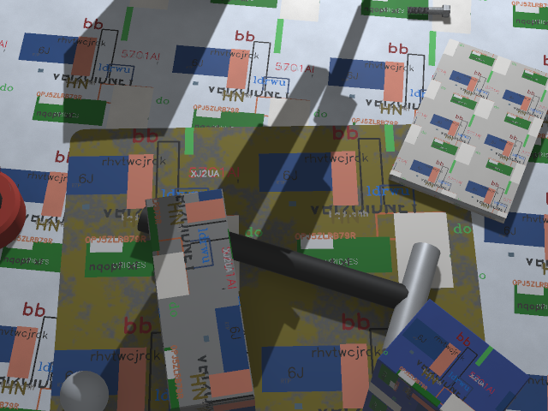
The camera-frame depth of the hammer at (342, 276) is 98.6 cm.
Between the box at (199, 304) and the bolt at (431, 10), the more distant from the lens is the bolt.
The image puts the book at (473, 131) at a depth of 106.9 cm.
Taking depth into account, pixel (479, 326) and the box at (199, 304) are 33.7 cm apart.
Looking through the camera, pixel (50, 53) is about 112.4 cm away.
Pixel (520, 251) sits 102.6 cm from the camera.
